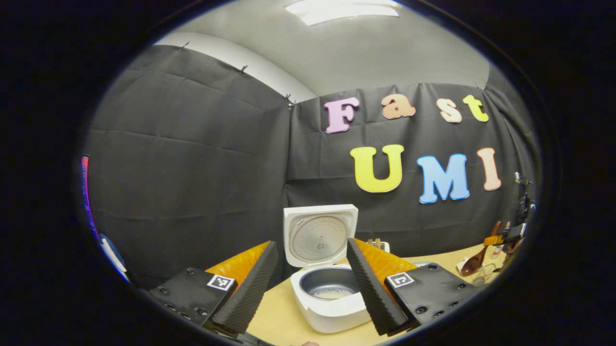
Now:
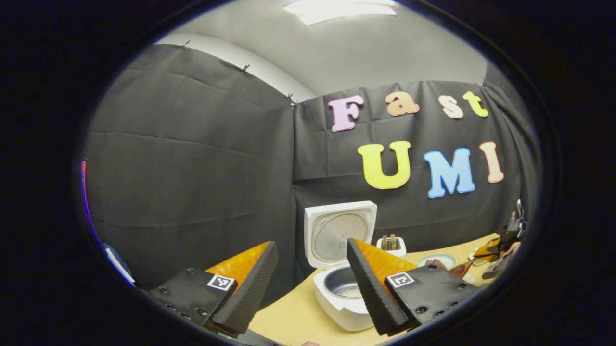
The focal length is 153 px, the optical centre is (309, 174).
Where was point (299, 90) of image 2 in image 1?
[298, 90]
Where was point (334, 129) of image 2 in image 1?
[328, 130]
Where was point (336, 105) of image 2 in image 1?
[332, 107]
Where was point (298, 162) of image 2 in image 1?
[292, 163]
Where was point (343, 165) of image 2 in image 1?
[335, 167]
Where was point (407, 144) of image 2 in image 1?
[400, 148]
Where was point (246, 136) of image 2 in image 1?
[241, 136]
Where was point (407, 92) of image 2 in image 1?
[405, 94]
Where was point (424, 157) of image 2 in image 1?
[417, 161]
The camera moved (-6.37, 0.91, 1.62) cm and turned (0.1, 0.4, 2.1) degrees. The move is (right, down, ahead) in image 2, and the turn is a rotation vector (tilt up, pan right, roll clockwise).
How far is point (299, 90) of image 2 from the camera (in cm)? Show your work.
Same point in image 1: (298, 90)
Lens distortion: too large to triangulate
Depth ≈ 259.2 cm
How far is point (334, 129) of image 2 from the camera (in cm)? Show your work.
Same point in image 1: (328, 130)
Lens distortion: too large to triangulate
Depth ≈ 115.4 cm
